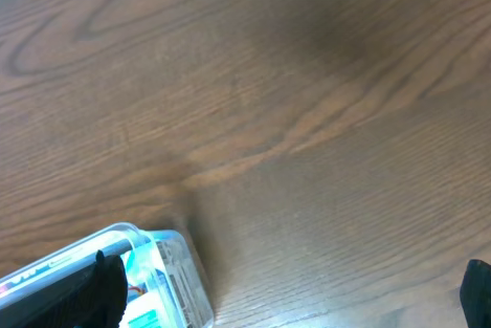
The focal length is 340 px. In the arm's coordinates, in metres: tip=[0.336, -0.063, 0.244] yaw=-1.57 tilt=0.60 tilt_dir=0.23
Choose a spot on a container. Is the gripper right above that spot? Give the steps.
Container: pixel (166, 320)
Going straight down, the gripper lands at: (334, 235)
Gap right in the picture ≈ -0.141 m
Gap up in the picture ≈ -0.070 m
Picture right, in the arm's axes = (cos(yaw), sin(yaw)) = (cos(-1.57), sin(-1.57)) = (0.001, -1.000)
Picture up, in the arm's axes = (-sin(yaw), cos(yaw)) = (1.000, 0.001)
Move = gap right × picture right + gap up × picture up = -0.141 × (0.001, -1.000) + (-0.070) × (1.000, 0.001) = (-0.070, 0.141) m
Target = tip + move = (0.336, -0.063) + (-0.070, 0.141) = (0.266, 0.078) m
Length of the move = √((-0.070)² + 0.141²) = 0.157 m
Lined up (within 0.02 m)? 0.157 ≥ 0.02, so no
